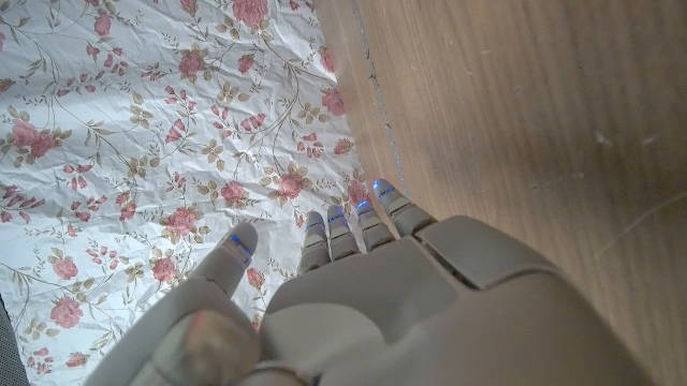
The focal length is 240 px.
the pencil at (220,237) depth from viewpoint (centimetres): not in this picture
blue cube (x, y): can't see any blue cube
